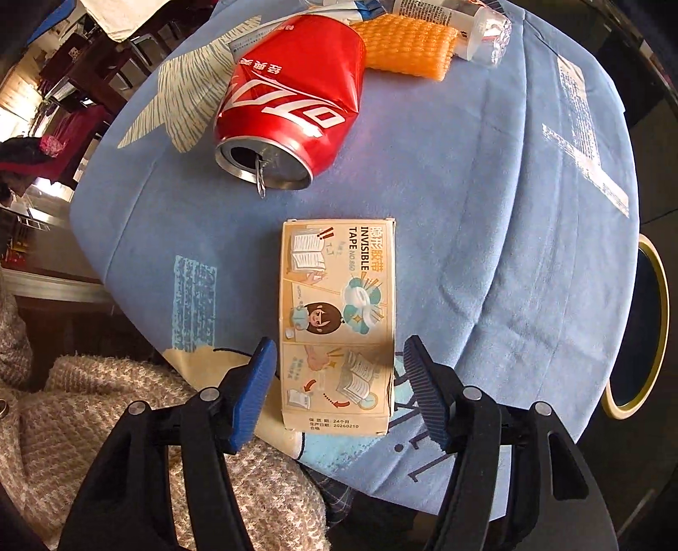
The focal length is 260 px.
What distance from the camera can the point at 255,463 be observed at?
0.13 meters

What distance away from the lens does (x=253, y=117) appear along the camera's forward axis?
0.341ft

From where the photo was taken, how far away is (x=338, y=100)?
117mm

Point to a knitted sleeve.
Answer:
[84, 427]

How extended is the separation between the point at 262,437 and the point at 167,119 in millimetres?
285

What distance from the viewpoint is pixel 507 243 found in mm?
133

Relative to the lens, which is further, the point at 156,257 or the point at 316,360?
the point at 156,257

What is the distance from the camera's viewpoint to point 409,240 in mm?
141

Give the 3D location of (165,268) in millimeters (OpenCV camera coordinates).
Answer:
(-123, -9, 160)

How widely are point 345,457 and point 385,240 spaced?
0.416ft

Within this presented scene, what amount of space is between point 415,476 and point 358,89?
0.788 ft

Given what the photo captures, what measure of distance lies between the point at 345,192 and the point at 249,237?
6.4 centimetres

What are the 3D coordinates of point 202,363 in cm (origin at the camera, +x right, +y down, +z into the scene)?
(-8.7, 5.4, 14.9)

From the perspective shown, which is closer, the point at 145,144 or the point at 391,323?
the point at 391,323

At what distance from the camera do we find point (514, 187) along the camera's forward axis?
0.444 feet

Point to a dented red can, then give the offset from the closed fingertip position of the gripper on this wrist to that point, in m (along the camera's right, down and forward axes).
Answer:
(293,84), offset (-0.023, -0.138, -0.023)

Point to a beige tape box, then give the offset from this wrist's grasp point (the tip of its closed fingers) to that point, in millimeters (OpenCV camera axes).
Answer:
(336, 322), offset (-1, -18, -12)

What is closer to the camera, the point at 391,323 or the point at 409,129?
the point at 391,323

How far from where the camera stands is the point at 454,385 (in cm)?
7.8

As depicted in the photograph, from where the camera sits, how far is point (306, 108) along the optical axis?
110 millimetres
